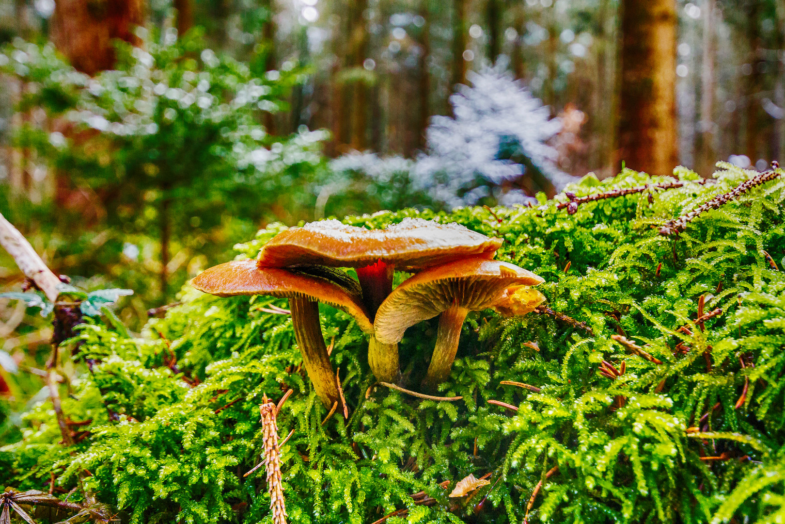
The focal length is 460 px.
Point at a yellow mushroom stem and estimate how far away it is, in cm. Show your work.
Location: (372, 300)
Endpoints: (373, 264), (386, 380)
Apparent size = sqrt((386 - 373)**2 + (380 - 264)**2) = 117 px
Actual size ~ 2.9 cm
Depth = focal length * actual size / apparent size = 460 * 2.9 / 117 = 11.4 cm
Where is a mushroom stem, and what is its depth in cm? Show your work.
Location: (313, 349)
Endpoints: (298, 298), (330, 405)
Apparent size = sqrt((330 - 298)**2 + (405 - 298)**2) = 112 px
Actual size ~ 2.8 cm
Depth = focal length * actual size / apparent size = 460 * 2.8 / 112 = 11.5 cm
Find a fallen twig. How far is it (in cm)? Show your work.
Location: (620, 193)
Endpoints: (556, 207), (713, 181)
Apparent size = sqrt((713 - 556)**2 + (207 - 181)**2) = 159 px
Actual size ~ 4.8 cm
Depth = focal length * actual size / apparent size = 460 * 4.8 / 159 = 13.9 cm
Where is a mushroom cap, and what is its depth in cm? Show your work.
Location: (377, 246)
Endpoints: (259, 253), (499, 241)
Apparent size = sqrt((499 - 259)**2 + (253 - 241)**2) = 240 px
Actual size ~ 4.7 cm
Depth = focal length * actual size / apparent size = 460 * 4.7 / 240 = 9.0 cm
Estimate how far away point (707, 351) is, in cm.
10.3
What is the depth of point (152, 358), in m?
0.160
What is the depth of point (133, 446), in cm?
11.7
